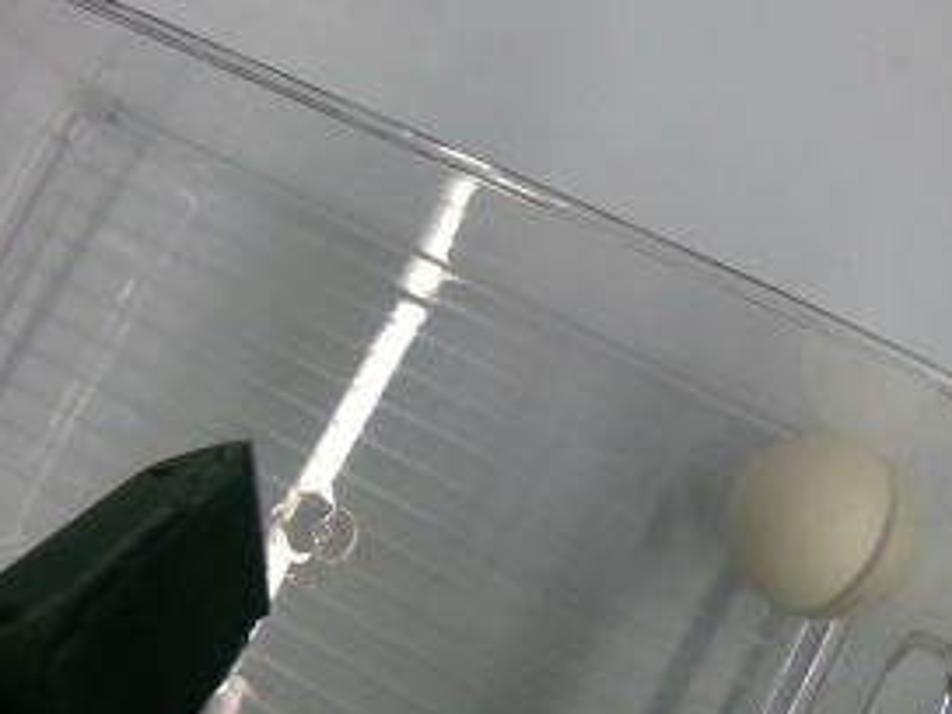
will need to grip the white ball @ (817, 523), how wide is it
1.4 inches
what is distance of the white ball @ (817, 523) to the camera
6.0 inches
